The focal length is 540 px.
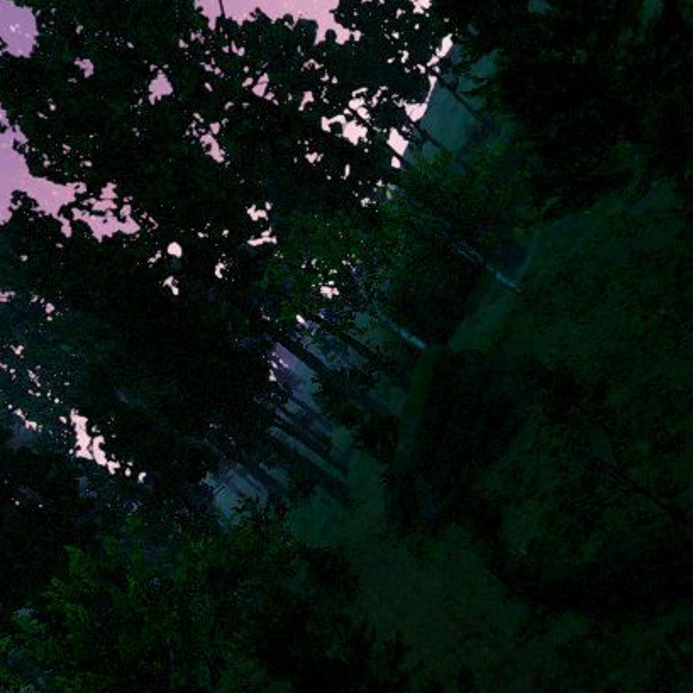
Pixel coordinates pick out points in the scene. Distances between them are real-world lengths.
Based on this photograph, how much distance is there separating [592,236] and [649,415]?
22.3 meters

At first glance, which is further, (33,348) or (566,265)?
(33,348)

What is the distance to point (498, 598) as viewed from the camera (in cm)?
1613

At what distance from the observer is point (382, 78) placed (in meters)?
70.0

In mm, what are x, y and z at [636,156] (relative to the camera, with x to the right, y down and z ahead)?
(18504, -12037, 38283)

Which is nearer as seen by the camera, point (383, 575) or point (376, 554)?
point (383, 575)

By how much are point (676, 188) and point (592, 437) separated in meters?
9.53

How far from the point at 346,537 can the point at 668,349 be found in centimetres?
2248

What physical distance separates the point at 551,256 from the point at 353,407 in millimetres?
19331

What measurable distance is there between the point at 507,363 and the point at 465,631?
45.3ft

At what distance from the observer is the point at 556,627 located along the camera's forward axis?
1302 cm

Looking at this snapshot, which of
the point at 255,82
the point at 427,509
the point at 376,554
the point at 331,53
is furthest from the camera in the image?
the point at 331,53

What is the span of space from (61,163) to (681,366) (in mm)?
41964

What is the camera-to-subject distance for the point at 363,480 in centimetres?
4098

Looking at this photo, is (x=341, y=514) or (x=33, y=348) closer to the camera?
(x=341, y=514)

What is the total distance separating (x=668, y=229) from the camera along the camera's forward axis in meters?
25.6

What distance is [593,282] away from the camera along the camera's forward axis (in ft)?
88.8

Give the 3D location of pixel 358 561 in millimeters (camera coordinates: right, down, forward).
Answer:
(583, 12435, 30342)

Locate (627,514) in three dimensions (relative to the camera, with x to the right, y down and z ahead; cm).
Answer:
(705, 433, 1416)

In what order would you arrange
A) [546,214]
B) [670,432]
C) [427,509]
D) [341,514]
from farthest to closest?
[341,514] → [427,509] → [546,214] → [670,432]

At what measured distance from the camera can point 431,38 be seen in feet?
205

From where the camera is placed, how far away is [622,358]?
71.1 ft

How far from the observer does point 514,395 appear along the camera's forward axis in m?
25.3
